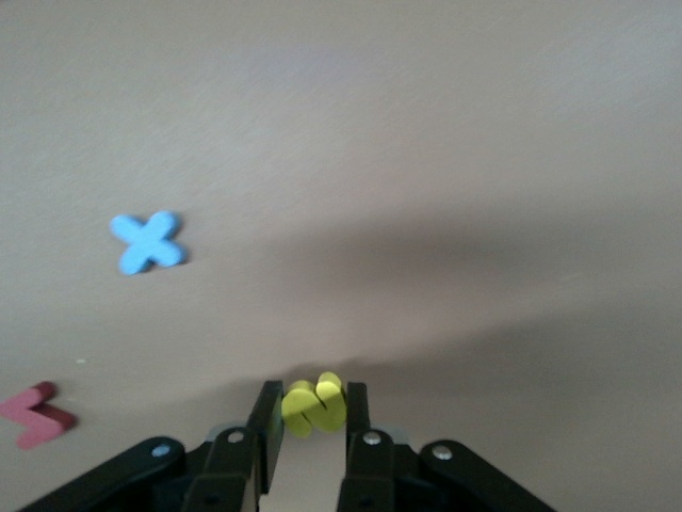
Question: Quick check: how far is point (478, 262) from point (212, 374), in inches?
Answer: 5.0 in

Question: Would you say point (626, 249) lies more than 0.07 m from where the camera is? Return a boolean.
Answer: true

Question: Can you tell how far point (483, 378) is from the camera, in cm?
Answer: 18.2 cm

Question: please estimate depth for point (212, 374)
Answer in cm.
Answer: 18.4 cm

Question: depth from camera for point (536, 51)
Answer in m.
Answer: 0.165 m

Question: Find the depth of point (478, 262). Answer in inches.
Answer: 6.9 in

